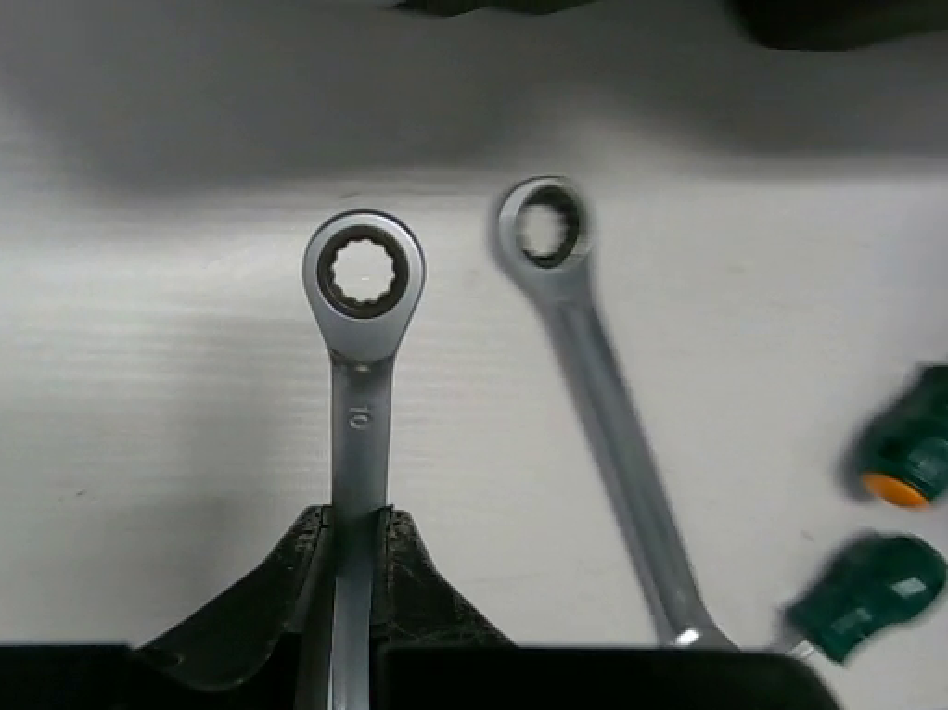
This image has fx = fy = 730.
<question>What's the biggest dimension of the green screwdriver near (883, 581)?</question>
<answer>60 millimetres</answer>
